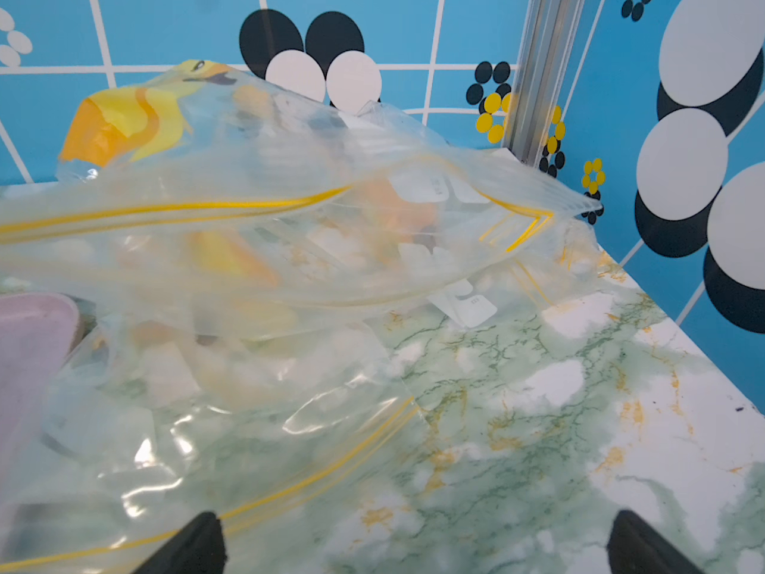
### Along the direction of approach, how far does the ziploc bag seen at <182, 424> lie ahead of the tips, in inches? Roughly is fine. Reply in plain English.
The along-axis distance from the fingertips to the ziploc bag seen at <182, 424> works out to 3 in.

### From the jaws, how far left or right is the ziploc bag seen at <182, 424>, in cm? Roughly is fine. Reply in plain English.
Centering the tool tip on the ziploc bag seen at <182, 424> calls for a sideways translation of 11 cm left.

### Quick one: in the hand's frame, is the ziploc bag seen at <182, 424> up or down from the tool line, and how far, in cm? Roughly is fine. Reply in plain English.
The up/down move of the end effector in its own frame that lines it up with the ziploc bag seen at <182, 424> is 5 cm down.

